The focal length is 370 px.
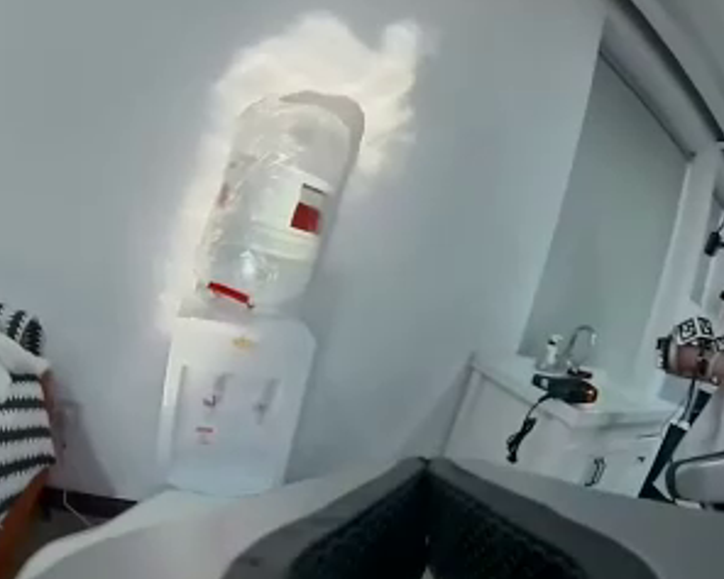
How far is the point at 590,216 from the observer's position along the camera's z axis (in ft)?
5.45

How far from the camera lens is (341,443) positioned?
1.23m

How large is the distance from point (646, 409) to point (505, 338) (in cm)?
65.2

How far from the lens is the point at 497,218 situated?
1.28 meters

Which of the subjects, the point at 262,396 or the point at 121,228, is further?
the point at 121,228

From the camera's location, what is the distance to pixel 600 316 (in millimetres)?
1855

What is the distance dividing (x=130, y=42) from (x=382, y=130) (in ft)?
2.45

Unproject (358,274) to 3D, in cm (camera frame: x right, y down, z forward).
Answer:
(-1.2, -4.5, 114.0)

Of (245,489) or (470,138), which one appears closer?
(245,489)

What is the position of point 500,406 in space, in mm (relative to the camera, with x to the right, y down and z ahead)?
(480, 422, 1212)

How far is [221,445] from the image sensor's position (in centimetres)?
79.3

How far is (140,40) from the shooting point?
79.9cm

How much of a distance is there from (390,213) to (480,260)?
1.317 ft

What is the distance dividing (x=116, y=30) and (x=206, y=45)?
0.808ft

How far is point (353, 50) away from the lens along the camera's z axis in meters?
0.99

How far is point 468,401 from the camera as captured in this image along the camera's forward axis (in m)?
1.35

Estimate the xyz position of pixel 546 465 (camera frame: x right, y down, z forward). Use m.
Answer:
(0.548, 0.548, 0.977)

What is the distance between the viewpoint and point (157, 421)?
1006 mm

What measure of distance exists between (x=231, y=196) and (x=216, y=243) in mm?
103

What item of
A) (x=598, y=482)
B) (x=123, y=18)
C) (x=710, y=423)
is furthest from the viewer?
(x=598, y=482)

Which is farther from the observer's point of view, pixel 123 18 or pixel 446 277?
pixel 446 277

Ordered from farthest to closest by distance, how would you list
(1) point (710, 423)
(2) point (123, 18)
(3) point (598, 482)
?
1. (3) point (598, 482)
2. (2) point (123, 18)
3. (1) point (710, 423)

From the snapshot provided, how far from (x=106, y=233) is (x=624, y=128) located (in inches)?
95.95
